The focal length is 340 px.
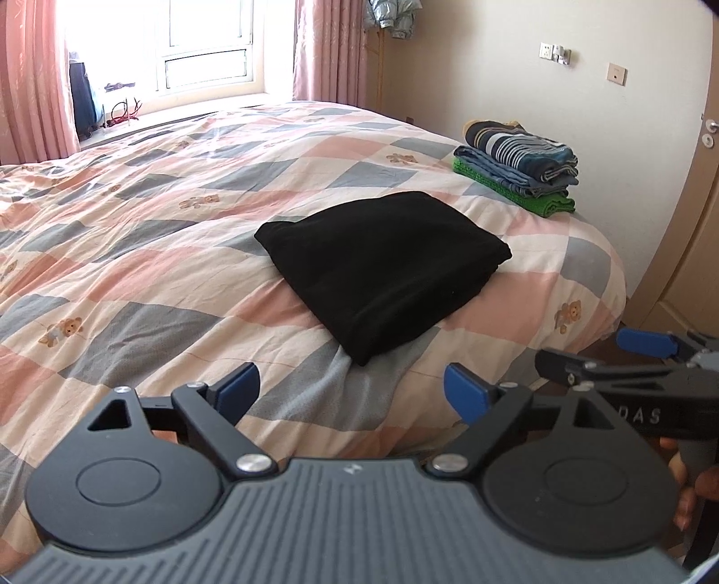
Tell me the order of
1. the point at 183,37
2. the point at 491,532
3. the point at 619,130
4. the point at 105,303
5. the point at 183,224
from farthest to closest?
the point at 183,37 > the point at 619,130 > the point at 183,224 > the point at 105,303 > the point at 491,532

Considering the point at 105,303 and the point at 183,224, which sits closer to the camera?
the point at 105,303

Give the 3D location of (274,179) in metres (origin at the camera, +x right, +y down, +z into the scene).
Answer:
(-0.182, -0.234, 0.651)

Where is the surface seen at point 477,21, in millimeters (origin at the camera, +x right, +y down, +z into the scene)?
(587, -1373, 1198)

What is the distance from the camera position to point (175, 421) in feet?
0.275

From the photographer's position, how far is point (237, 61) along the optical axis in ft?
5.800

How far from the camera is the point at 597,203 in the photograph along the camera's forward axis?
1.244 metres

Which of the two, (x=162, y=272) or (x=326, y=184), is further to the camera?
(x=326, y=184)

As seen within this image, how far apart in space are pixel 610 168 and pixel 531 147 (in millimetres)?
935

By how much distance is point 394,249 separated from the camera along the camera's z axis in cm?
42.0

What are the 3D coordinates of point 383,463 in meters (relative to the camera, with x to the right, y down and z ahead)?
(0.005, 0.035, 0.061)

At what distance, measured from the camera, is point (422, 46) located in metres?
1.515

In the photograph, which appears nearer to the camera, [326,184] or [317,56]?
[326,184]

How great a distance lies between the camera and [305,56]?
1509 millimetres

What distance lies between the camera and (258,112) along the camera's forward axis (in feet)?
3.696

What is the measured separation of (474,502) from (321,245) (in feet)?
1.249

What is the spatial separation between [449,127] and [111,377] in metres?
1.868

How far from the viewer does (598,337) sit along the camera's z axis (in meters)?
0.498

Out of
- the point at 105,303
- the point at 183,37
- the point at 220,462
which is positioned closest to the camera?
the point at 220,462

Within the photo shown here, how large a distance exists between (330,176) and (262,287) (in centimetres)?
35.6

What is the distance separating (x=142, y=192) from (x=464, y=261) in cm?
69.5

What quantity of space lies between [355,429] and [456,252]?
25.5 centimetres

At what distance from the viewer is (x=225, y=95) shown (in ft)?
6.019
